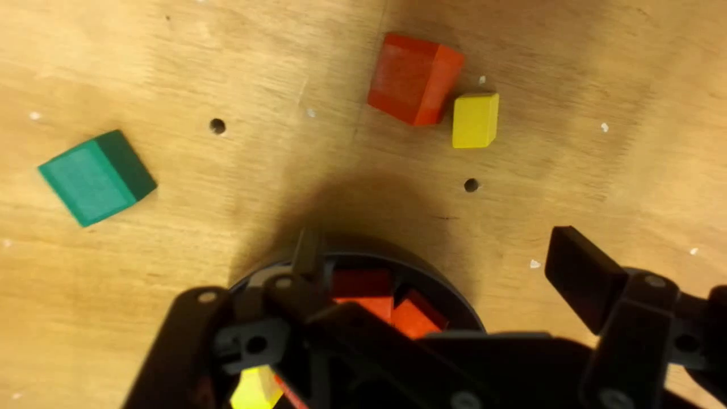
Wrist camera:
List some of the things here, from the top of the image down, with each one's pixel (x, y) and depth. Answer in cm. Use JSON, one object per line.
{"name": "red block", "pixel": [413, 79], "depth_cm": 21.0}
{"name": "yellow block", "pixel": [475, 120], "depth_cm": 23.0}
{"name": "green block", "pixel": [101, 176], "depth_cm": 22.6}
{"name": "red block", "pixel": [414, 317], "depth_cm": 25.4}

